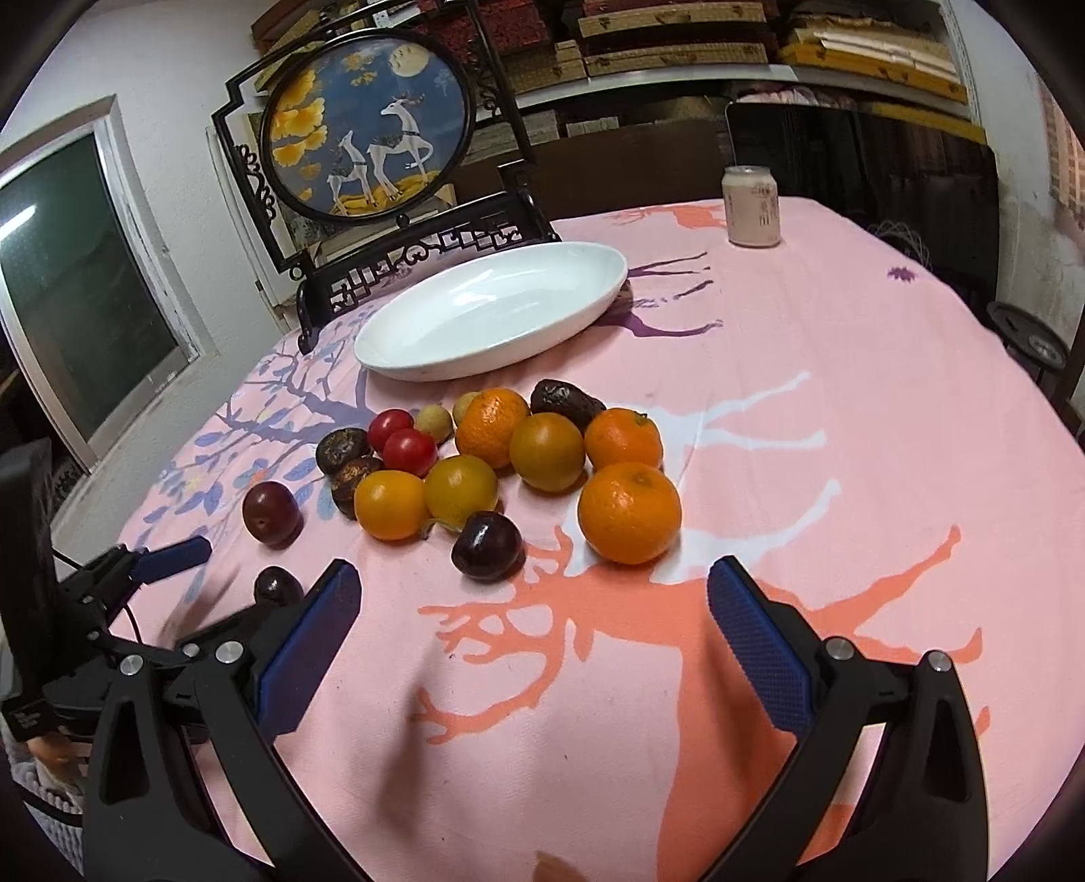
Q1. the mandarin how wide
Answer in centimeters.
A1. 4.1 centimeters.

